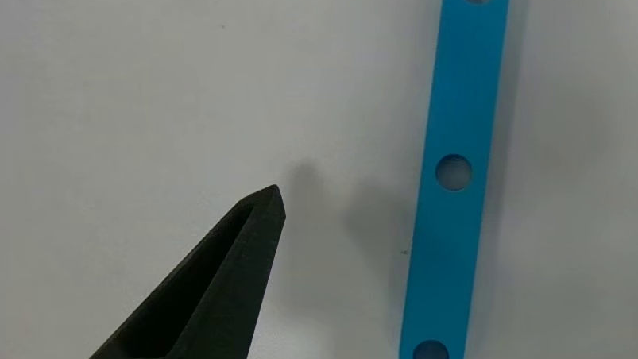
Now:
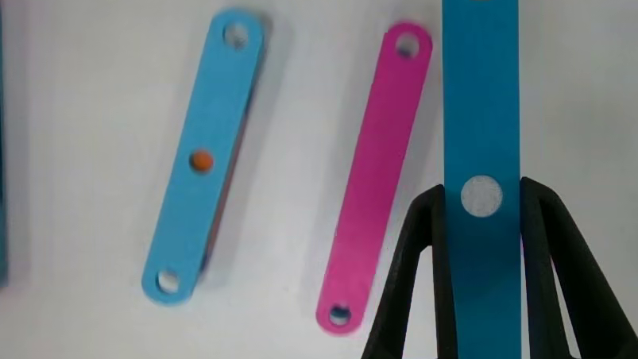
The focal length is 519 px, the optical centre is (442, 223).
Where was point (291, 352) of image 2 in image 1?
out of view
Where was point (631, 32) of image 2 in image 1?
out of view
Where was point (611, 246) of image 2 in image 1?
out of view
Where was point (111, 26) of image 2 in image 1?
out of view
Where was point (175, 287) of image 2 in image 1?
out of view
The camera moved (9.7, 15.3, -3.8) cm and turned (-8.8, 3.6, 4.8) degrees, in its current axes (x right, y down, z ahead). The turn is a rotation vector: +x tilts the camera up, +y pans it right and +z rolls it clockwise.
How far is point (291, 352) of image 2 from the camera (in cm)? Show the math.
Same point in image 1: out of view, so can't triangulate
Depth by eye: about 23.0 cm
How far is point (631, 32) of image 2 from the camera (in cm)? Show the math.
Same point in image 1: out of view, so can't triangulate
Depth by eye: about 22.2 cm
